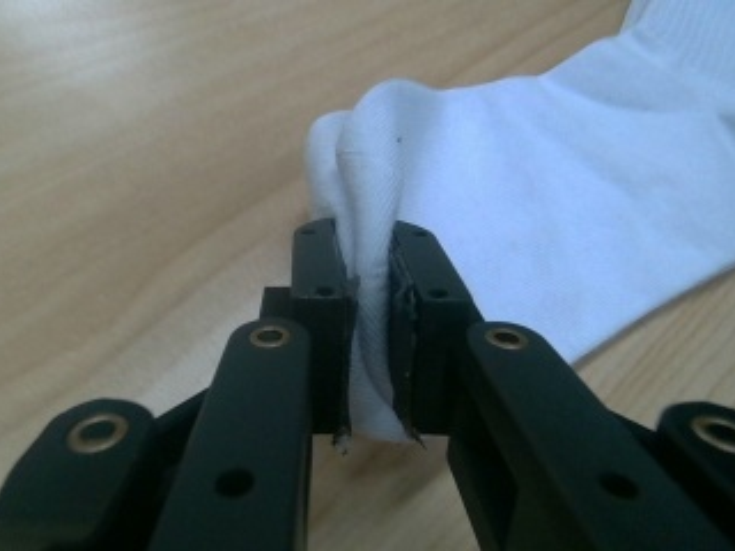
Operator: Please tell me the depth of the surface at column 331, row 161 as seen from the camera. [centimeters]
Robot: 12.5 cm.
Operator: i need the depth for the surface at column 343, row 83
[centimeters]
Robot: 16.9 cm.
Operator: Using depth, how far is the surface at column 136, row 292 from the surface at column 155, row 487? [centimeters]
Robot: 7.6 cm.
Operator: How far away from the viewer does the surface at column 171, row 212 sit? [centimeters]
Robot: 13.6 cm.
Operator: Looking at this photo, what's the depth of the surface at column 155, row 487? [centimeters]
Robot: 5.8 cm.
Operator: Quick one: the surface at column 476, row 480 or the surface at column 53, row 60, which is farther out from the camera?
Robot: The surface at column 53, row 60.
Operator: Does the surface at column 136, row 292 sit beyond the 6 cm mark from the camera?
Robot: Yes.
